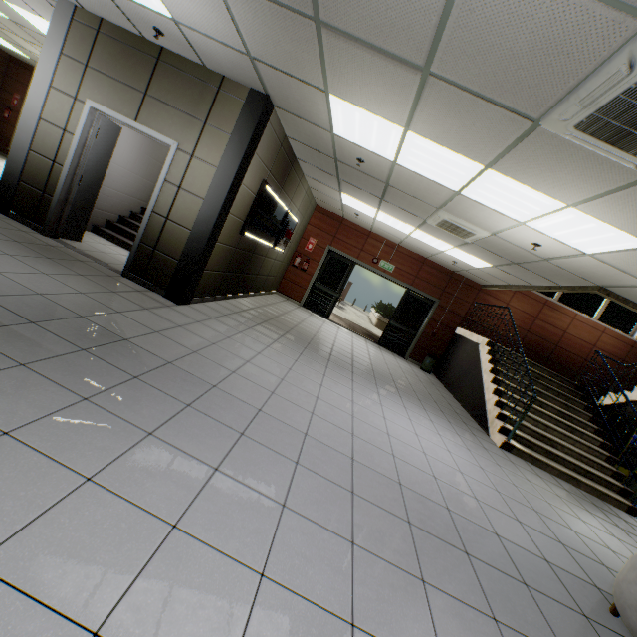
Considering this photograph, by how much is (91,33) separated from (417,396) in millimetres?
8143

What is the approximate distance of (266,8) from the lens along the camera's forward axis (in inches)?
110

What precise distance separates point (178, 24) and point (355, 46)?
251 cm

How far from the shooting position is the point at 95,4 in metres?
4.31

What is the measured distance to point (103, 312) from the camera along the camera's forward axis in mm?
3486

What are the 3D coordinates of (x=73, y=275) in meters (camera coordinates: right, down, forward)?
(-3.14, -0.55, 4.07)

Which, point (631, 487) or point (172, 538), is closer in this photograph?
point (172, 538)

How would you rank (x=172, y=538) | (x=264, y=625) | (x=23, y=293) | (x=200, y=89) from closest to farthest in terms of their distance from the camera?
(x=264, y=625)
(x=172, y=538)
(x=23, y=293)
(x=200, y=89)

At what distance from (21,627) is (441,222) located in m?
6.55

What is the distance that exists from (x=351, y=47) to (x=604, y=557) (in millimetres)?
5887

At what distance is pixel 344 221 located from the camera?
10.6 meters

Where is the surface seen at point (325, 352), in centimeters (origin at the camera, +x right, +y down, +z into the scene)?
(15, 70, 647)

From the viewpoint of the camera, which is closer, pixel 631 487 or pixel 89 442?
pixel 89 442

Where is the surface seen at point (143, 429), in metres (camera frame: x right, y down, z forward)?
(-1.17, 0.74, 2.13)

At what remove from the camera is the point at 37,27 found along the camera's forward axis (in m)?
6.54

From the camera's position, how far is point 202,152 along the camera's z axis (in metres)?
4.67

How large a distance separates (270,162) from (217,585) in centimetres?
575

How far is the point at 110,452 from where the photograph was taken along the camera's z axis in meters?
1.84

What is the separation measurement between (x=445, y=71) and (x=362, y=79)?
2.96ft

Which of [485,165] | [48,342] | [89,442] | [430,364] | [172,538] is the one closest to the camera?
[172,538]

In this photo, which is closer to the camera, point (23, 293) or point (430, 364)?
point (23, 293)

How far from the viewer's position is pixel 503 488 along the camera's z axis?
13.5 ft

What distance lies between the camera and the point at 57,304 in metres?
3.18
